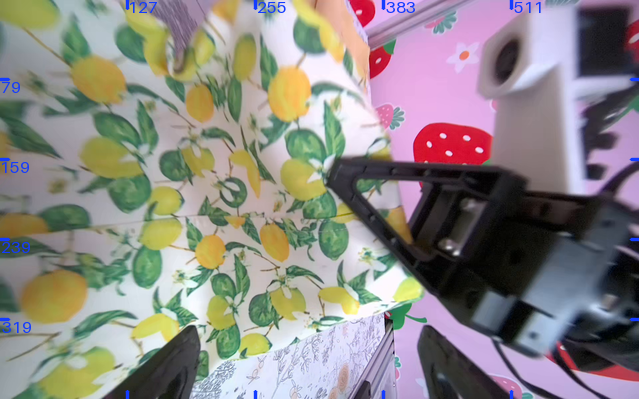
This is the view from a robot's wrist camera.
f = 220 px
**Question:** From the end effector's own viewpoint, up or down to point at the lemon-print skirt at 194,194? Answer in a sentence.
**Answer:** Aiming the end effector at the lemon-print skirt at 194,194 requires, in the camera image, a move up.

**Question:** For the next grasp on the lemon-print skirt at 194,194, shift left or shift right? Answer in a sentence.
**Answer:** The side of the gripper that the lemon-print skirt at 194,194 is on is the left.

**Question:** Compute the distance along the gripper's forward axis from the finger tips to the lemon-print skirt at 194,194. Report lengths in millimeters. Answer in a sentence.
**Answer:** The approach-axis offset between the TCP and the lemon-print skirt at 194,194 is 89 millimetres.

